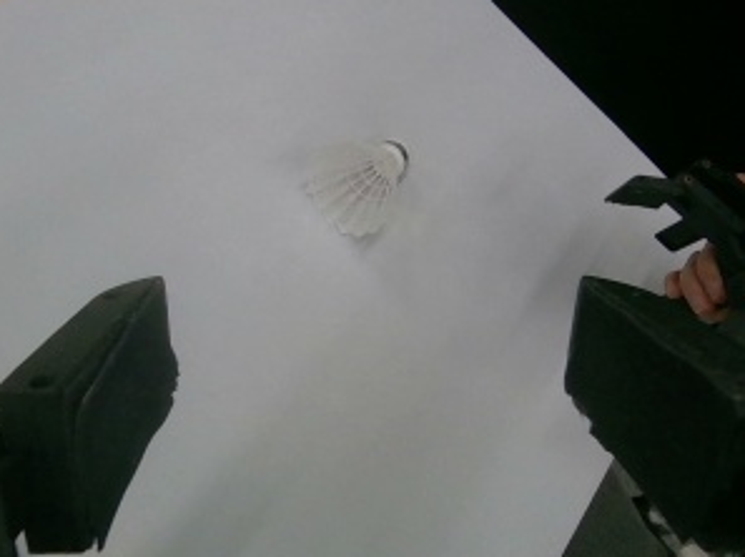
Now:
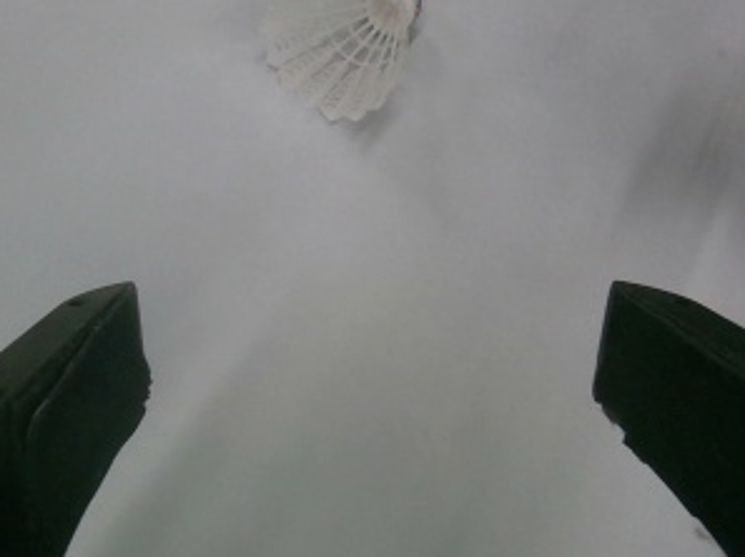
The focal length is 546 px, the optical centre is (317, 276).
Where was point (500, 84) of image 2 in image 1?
[456, 215]
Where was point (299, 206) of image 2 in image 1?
[319, 288]
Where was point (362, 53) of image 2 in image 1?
[367, 190]
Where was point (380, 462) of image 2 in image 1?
[354, 452]
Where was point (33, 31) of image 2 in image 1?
[166, 162]
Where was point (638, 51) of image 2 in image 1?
[554, 198]
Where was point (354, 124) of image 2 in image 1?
[357, 238]
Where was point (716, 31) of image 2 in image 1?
[611, 187]
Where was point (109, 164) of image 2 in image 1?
[206, 251]
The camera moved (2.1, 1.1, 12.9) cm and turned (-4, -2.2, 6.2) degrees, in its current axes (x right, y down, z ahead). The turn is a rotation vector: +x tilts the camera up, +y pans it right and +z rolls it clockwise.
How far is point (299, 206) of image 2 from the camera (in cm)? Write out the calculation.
In image 1: (319, 288)
Lens distortion: small
With the camera's turn undone = (319, 288) rotated by (4, 2.2, -6.2) degrees = (339, 249)
Disparity in y = 249 - 206 = 43 px
Pixels from centre = 249 - 276 = -27 px
Depth = (focal length · move down - pixels from centre · move ahead) / disparity = (546 · 1.1 - (-27) · 12.9) / 43 = (600.6 - (-348.3)) / 43 = 948.9 / 43 = 22.1 cm
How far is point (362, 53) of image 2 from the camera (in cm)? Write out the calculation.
In image 1: (367, 190)
Lens distortion: small
With the camera's turn undone = (367, 190) rotated by (4, 2.2, -6.2) degrees = (377, 144)
Disparity in y = 144 - 53 = 91 px
Pixels from centre = 144 - 276 = -132 px
Depth = (focal length · move down - pixels from centre · move ahead) / disparity = (546 · 1.1 - (-132) · 12.9) / 91 = (600.6 - (-1702.8)) / 91 = 2303.4 / 91 = 25.3 cm
